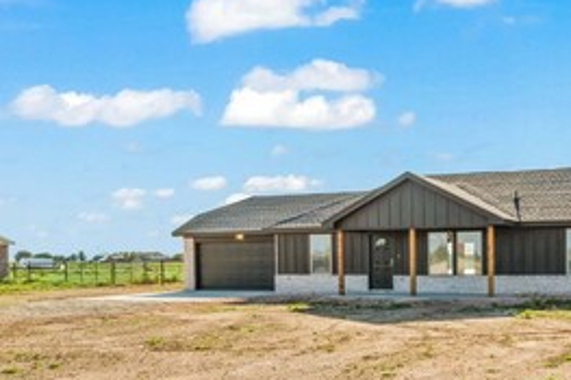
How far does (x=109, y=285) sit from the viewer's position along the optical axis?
4358cm

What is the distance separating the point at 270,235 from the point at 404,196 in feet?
27.4

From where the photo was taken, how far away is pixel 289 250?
106 ft

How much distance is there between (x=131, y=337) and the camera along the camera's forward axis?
17.5 m

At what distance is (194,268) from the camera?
118ft

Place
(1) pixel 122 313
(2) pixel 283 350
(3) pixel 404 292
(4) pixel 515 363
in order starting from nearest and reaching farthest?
(4) pixel 515 363 → (2) pixel 283 350 → (1) pixel 122 313 → (3) pixel 404 292

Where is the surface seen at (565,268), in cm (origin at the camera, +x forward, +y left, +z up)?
(2583, -920, -254)

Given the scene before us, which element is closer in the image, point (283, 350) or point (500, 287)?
point (283, 350)

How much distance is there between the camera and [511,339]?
599 inches

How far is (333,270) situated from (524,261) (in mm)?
7484

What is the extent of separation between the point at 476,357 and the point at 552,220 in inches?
548

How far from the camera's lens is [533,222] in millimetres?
25955

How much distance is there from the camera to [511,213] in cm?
2681

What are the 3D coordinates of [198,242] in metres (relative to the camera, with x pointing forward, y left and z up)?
(35.51, 3.55, -2.27)

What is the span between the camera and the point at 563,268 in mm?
25891

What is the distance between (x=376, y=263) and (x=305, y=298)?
3211mm

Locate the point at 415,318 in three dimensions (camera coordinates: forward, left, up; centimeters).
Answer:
(2005, -324, -320)

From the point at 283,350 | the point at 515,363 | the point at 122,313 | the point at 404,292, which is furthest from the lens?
the point at 404,292

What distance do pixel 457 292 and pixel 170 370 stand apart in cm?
1640

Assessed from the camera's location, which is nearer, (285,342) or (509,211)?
(285,342)

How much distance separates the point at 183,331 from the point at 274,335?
8.11ft

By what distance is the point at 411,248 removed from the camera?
26.3m
